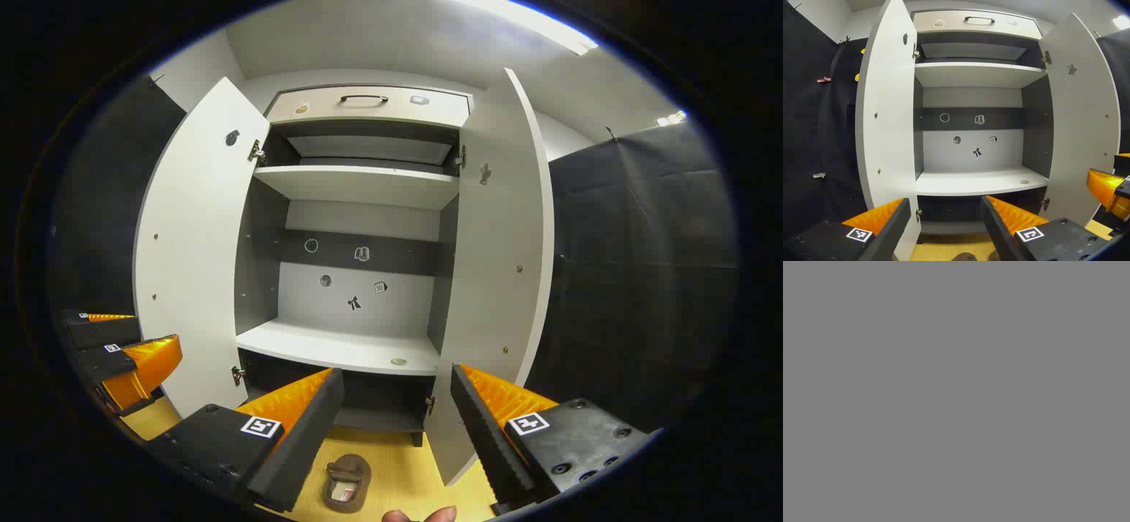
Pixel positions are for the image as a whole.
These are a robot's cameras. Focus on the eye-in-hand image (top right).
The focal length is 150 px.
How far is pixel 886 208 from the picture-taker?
0.112 meters

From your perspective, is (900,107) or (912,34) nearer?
(900,107)

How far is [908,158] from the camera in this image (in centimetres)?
38.2

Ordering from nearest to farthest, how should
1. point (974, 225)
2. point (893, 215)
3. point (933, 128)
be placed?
point (893, 215), point (974, 225), point (933, 128)

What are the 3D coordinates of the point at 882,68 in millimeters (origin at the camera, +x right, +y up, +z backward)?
(-127, 121, -220)

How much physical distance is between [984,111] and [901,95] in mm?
456

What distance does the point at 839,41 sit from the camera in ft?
2.582

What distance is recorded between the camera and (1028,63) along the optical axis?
1.886ft

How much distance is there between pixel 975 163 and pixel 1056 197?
0.413m

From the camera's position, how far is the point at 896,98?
296 mm

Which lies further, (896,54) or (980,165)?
(980,165)

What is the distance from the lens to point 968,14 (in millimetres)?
434

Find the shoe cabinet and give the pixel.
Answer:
(974, 183)

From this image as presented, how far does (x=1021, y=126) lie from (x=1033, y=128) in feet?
0.375

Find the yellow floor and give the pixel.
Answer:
(936, 259)

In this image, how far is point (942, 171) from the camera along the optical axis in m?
0.642

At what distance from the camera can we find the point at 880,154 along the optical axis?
0.219 metres

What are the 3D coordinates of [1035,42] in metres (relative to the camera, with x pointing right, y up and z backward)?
(0.344, 0.411, -0.471)

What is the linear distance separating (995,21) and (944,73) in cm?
33.9
